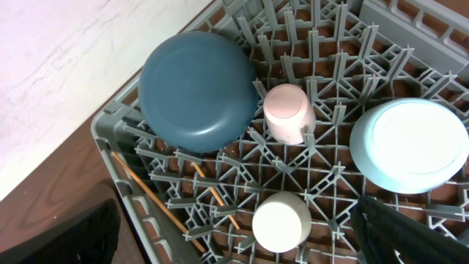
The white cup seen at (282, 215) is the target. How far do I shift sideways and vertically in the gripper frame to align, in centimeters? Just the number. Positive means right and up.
(6, -13)
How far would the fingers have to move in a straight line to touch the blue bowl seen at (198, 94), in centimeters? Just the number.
28
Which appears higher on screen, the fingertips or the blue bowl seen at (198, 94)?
the blue bowl seen at (198, 94)
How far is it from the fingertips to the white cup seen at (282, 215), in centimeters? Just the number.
20
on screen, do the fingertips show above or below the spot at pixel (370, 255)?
above
